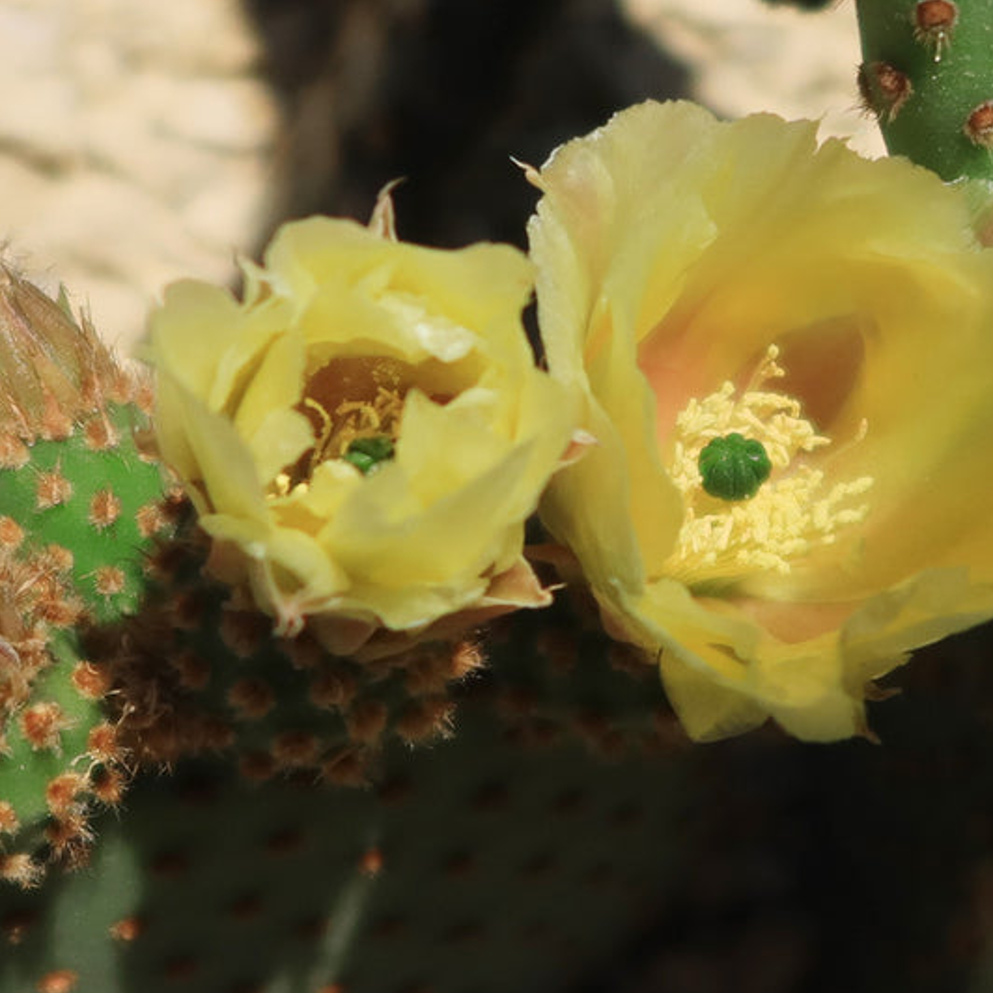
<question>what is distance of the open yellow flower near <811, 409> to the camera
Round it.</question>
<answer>Roughly 11 inches from the viewpoint.</answer>
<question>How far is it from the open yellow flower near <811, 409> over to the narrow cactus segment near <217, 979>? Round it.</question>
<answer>3 inches</answer>
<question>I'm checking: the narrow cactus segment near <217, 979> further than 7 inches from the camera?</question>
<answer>yes</answer>
